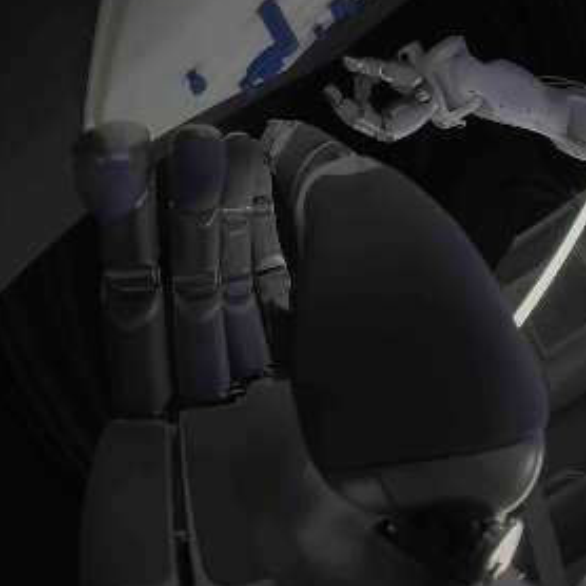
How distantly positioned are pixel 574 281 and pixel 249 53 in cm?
265.2

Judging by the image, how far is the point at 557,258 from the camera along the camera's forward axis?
1.295 meters

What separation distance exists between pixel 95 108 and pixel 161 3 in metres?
0.080

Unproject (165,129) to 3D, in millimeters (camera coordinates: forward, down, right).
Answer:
(259, -129, -138)

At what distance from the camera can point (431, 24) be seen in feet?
2.479

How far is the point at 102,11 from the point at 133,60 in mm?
30

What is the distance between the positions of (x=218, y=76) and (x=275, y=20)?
116 millimetres

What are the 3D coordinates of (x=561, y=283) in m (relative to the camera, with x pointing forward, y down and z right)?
(1.706, 0.081, 2.203)

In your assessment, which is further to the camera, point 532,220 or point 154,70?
point 532,220

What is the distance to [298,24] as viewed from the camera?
0.868 feet

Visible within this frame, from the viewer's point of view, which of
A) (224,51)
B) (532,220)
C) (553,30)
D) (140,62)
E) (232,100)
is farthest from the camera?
(532,220)

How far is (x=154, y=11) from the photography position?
97 mm

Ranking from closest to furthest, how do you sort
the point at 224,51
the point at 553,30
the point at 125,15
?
the point at 125,15 < the point at 224,51 < the point at 553,30

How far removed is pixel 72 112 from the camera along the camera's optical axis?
0.140m

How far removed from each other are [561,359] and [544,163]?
5.213 ft

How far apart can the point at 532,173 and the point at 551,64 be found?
1.463 feet

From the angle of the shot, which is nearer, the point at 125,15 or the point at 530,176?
the point at 125,15

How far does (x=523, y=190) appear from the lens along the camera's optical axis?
1023mm

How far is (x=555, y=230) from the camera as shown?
167.3 centimetres

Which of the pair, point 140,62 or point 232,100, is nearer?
point 140,62

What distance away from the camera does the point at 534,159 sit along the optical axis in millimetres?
961

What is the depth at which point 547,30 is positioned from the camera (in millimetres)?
699

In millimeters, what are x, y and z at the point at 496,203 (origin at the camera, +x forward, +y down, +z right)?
(1052, -287, 930)
